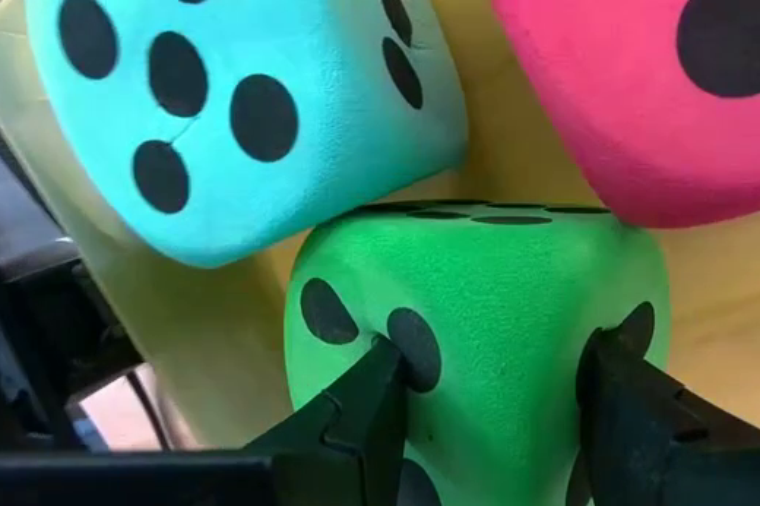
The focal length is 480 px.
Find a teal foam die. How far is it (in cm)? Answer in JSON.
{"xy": [238, 119], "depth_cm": 9.4}
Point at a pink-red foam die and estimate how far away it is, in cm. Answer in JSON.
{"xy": [713, 101], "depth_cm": 7.5}
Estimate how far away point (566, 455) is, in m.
0.092
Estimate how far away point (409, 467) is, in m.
0.099
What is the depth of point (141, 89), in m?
0.098
